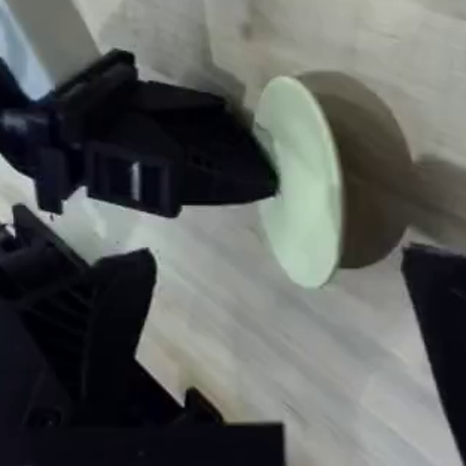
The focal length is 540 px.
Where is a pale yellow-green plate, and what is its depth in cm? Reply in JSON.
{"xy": [301, 215], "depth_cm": 30.0}
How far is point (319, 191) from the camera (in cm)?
27.4
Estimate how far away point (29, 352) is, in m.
0.13
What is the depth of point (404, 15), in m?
0.25
